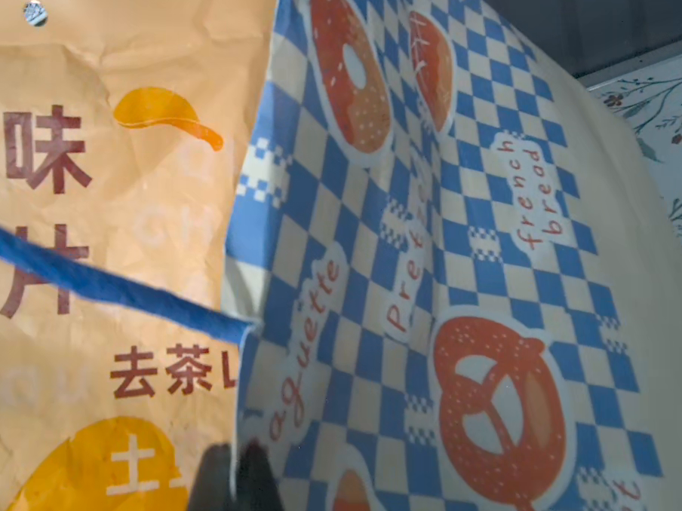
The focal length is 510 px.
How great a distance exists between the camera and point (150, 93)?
159 millimetres

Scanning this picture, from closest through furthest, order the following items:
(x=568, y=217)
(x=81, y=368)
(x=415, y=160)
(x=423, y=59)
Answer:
(x=81, y=368) → (x=415, y=160) → (x=423, y=59) → (x=568, y=217)

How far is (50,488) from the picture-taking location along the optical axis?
13.4 cm

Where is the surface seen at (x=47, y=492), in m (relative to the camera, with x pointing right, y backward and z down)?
(-0.080, -0.134, 0.061)

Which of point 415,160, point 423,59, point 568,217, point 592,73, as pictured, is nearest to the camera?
point 415,160

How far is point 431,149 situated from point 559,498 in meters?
0.098

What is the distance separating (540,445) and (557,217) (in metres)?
0.079

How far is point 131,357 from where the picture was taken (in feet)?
0.483

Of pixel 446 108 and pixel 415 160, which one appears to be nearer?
pixel 415 160

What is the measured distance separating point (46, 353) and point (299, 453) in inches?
3.36

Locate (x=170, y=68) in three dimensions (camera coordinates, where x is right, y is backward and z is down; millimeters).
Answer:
(-58, -161, -60)

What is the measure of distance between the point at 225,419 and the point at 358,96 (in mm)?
95

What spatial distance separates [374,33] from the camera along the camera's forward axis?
0.488 ft

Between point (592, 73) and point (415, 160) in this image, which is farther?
point (592, 73)

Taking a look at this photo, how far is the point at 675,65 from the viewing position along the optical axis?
0.536 meters

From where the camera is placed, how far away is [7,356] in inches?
5.39

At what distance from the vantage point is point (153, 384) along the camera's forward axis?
148 millimetres

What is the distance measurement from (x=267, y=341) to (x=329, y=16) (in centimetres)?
7.8

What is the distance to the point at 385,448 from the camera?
0.128 m

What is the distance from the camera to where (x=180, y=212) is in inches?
6.23

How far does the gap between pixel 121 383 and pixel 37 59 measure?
0.103 metres

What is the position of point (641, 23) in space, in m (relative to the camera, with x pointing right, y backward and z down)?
(0.296, -0.561, -0.224)
